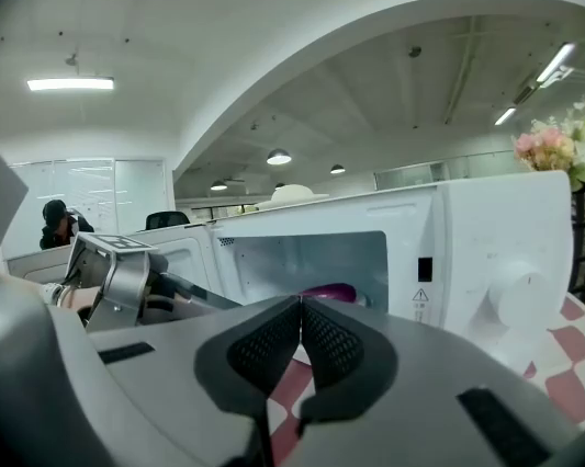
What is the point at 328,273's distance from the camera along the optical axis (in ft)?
1.536

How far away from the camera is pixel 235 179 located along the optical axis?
565.8 cm

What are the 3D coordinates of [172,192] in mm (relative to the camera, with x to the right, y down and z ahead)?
(-2262, -727, 2719)

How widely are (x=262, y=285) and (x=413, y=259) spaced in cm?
35.4

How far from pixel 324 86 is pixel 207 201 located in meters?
4.859

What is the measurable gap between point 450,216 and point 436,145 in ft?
20.121

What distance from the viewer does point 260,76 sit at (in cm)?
103.0

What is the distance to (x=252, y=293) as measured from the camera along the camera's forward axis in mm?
379

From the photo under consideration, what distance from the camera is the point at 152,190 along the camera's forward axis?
243.5 cm

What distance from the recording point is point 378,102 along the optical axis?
2858 millimetres

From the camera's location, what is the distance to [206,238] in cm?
28.9

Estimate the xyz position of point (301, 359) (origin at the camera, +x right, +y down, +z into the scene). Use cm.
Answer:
(1.1, 19.9, 23.2)

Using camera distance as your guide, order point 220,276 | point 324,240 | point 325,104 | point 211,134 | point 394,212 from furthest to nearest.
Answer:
1. point 325,104
2. point 211,134
3. point 324,240
4. point 220,276
5. point 394,212

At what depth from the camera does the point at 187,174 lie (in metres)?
4.652

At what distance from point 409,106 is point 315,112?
8.014 ft

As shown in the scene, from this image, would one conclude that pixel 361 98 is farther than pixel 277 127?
No

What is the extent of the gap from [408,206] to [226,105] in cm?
197.1

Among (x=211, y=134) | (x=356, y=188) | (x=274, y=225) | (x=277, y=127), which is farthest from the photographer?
(x=356, y=188)

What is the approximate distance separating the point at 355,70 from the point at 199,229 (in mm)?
3566

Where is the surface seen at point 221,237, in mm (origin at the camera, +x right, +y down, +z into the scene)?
(-129, 8, 290)

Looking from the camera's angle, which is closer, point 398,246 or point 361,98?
point 398,246

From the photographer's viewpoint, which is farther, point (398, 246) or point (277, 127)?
point (277, 127)

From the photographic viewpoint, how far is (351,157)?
16.260ft
